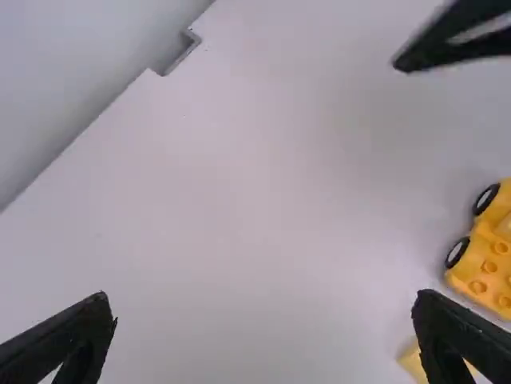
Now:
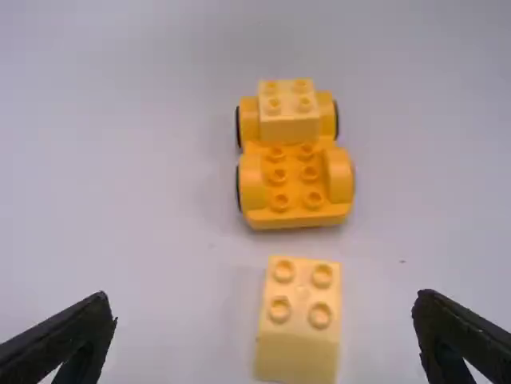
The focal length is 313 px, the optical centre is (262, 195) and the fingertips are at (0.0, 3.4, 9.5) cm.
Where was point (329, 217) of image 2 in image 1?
[503, 316]
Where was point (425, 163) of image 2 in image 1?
out of view
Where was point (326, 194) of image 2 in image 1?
out of view
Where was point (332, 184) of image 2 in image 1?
out of view
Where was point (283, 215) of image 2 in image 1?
[476, 296]
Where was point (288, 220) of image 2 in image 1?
[477, 301]
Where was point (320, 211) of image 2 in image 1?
[501, 310]
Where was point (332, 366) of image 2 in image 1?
out of view
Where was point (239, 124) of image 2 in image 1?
[488, 202]
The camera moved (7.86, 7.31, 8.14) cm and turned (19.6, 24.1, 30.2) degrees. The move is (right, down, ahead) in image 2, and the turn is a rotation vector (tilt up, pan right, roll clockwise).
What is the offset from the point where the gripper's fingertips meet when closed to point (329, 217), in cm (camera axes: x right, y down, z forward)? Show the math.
Match in image 1: (503, 316)
Lens distortion: small
Corrected for the turn = (503, 316) rotated by (-19.6, -24.1, -30.2) degrees = (404, 309)
Disparity in y = 309 - 217 = 92 px
Pixels from centre = 309 - 195 = 114 px
Depth = (focal length × move down - pixels from centre × move ahead) / disparity = (313 × 7.31 - 114 × 8.14) / 92 = (2288.03 - 927.96) / 92 = 1360.07 / 92 = 14.8 cm
Right of the camera = (x - centre x) × depth / focal length = (329 - 262) × 14.8 / 313 = 3.2 cm
Down from the camera = (y - centre y) × depth / focal length = (217 - 195) × 14.8 / 313 = 1.0 cm
Offset = (right, down, depth) - fingertips = (3.2, 1.0, 14.8) - (0.0, 3.4, 9.5) = (3.2, -2.4, 5.3) cm
Between the fingers? no
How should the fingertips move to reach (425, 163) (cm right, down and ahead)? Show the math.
Match in image 1: out of view, so can't triangulate
Estimated depth ≈ 19.1 cm
Right of the camera ≈ 10.1 cm
Down from the camera ≈ -1.9 cm
Offset = (right, down, depth) - fingertips = (10.1, -1.9, 19.1) - (0.0, 3.4, 9.5) = (10.1, -5.3, 9.6) cm
Between the fingers? no
